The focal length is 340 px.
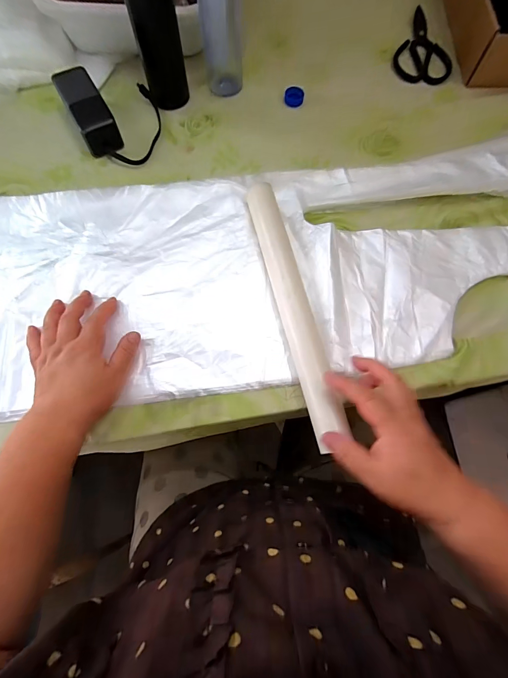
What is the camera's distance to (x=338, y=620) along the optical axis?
196 millimetres

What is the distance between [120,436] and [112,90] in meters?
0.552

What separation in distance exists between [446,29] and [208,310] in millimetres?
671

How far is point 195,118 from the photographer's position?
21.62 inches

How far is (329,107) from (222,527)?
0.631 meters

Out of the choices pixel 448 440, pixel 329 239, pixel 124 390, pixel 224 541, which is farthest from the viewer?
pixel 448 440

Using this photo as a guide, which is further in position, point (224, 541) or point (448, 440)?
point (448, 440)

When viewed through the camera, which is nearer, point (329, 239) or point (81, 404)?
point (81, 404)

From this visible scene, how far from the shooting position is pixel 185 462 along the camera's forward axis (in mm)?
481

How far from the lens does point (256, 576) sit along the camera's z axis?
23.0cm

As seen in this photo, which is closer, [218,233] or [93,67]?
[218,233]

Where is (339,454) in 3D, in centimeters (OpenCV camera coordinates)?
(8.3, 11.2, 32.7)

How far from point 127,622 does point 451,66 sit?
853mm

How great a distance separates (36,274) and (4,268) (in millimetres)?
42

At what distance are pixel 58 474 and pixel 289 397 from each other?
0.847 feet

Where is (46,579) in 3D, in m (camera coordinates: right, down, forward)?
(-0.189, 0.220, 0.307)

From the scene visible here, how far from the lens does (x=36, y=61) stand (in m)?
0.544

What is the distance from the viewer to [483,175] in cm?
48.4

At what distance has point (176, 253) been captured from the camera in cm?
46.0

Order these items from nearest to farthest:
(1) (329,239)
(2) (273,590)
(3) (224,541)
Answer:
(2) (273,590), (3) (224,541), (1) (329,239)

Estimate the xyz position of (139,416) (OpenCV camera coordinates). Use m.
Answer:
(-0.142, 0.095, 0.417)

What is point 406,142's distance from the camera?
1.759 feet

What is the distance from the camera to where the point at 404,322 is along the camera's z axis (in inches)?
17.26
